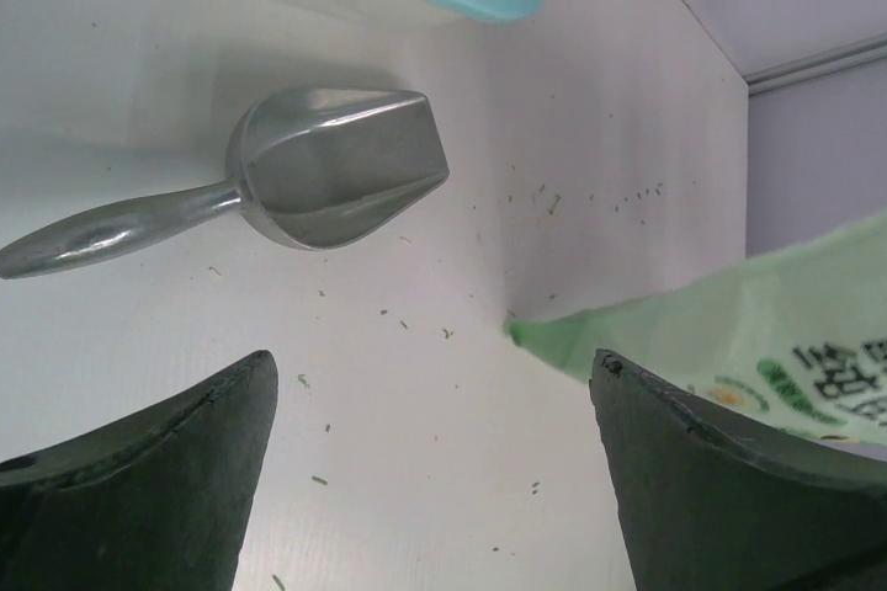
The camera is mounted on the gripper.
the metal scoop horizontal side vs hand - Left
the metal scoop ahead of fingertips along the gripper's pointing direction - 18 centimetres
